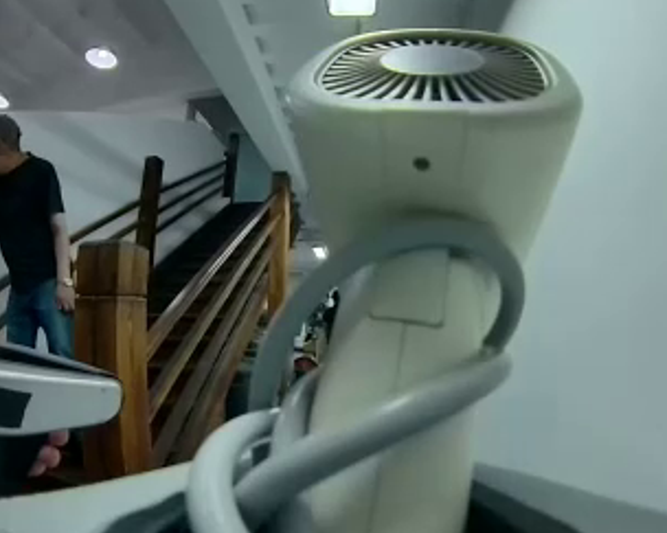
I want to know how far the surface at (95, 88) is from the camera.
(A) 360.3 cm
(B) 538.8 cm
(B)
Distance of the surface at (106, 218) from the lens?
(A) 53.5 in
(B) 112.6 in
(B)
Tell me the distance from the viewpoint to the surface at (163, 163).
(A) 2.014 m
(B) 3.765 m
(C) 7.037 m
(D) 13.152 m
(B)
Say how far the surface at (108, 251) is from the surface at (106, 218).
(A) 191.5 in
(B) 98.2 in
(B)
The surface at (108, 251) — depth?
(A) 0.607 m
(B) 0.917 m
(B)
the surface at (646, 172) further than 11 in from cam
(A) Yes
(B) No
(A)
